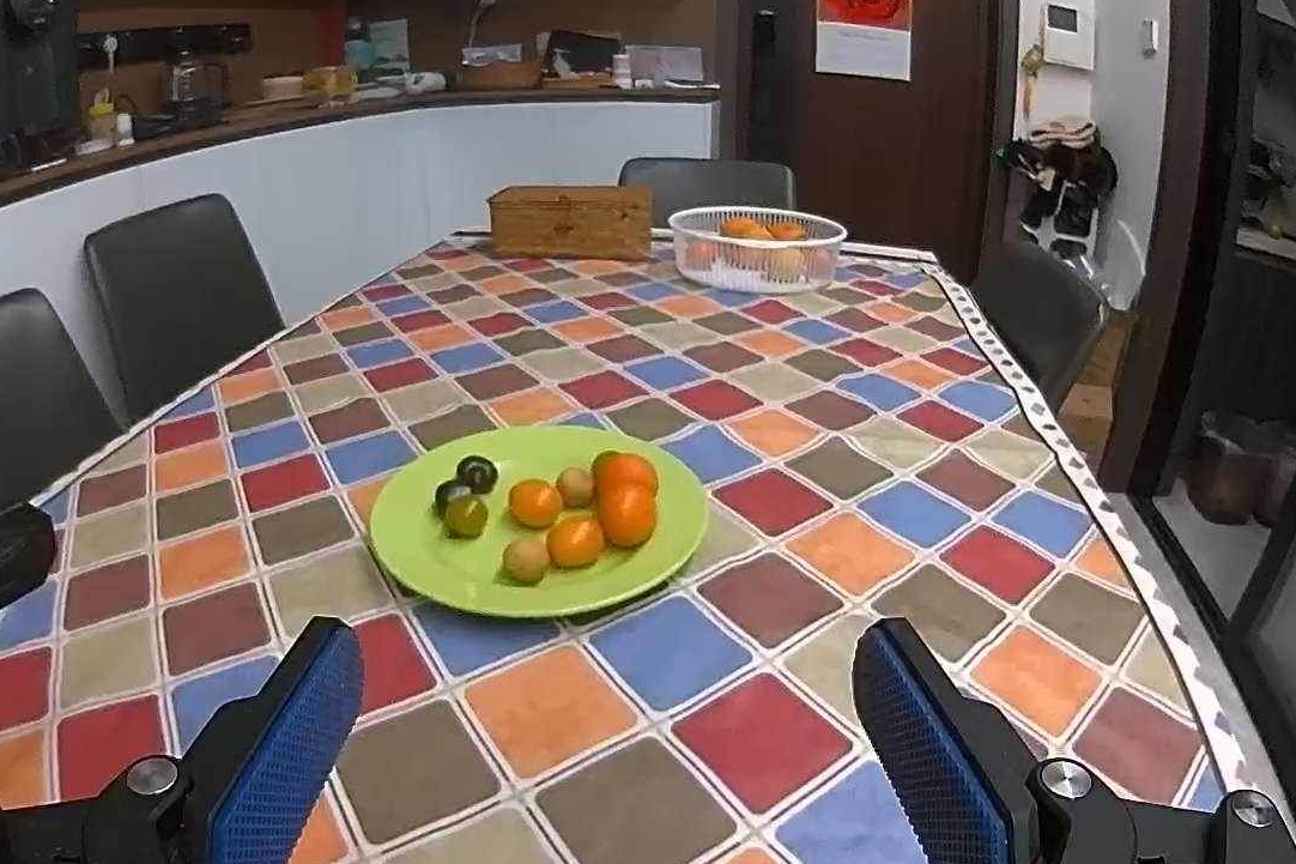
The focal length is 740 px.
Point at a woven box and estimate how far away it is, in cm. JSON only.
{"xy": [570, 219], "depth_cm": 112.9}
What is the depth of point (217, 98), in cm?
160.1
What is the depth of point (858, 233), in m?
2.480
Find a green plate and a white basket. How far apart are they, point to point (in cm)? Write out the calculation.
Green plate: pixel (405, 551), depth: about 44.0 cm
White basket: pixel (757, 277), depth: about 97.2 cm
Offset across the image: about 42.4 cm
Depth offset = 97.2 - 44.0 = 53.2 cm
Distance = sqrt(offset across the image^2 + depth offset^2) = sqrt(42.4^2 + 53.2^2) = 68.0 cm
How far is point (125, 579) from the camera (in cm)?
42.2
